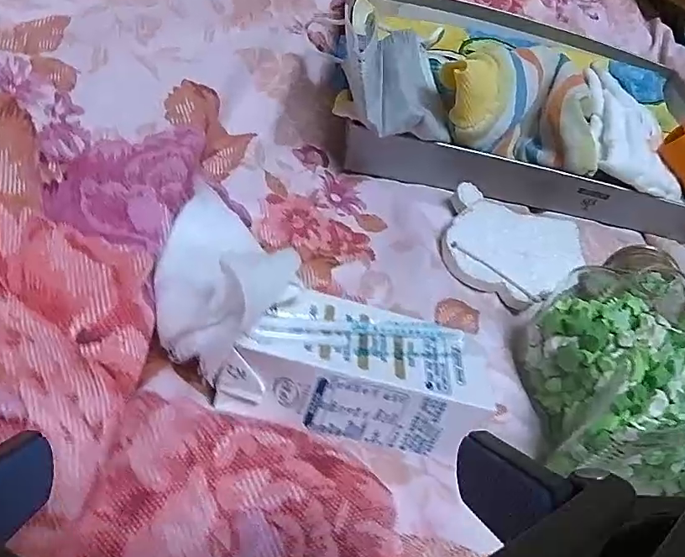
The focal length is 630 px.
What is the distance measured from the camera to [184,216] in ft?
0.870

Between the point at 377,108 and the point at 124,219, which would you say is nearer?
the point at 124,219

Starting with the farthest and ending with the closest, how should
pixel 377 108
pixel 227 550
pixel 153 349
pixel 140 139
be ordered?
pixel 377 108 → pixel 140 139 → pixel 153 349 → pixel 227 550

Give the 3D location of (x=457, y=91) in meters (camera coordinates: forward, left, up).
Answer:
(0.356, -0.069, 0.109)

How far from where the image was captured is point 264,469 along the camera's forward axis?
21.7 centimetres

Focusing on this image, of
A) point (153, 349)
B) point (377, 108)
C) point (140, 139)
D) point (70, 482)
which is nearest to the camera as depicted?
point (70, 482)

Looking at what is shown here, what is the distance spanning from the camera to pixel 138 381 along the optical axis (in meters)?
0.233

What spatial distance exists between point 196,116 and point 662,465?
11.15 inches

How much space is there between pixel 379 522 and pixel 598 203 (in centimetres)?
27.2

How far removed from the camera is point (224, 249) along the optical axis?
0.245 m

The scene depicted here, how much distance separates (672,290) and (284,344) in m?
0.224

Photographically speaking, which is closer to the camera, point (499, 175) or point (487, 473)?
point (487, 473)

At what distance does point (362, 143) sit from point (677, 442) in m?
0.242

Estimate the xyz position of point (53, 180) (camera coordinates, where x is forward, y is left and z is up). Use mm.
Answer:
(237, 118, 41)

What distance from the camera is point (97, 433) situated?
185 mm

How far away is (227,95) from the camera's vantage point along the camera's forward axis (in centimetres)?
34.9

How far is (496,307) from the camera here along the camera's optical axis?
13.25 inches

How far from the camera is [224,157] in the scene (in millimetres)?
335

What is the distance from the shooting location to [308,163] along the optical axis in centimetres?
36.9

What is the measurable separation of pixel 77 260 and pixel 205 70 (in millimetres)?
170

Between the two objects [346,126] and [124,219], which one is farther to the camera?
[346,126]

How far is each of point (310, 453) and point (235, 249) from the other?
0.279 feet

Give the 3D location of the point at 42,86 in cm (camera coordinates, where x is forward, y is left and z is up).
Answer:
(25.6, 13.6, 9.0)
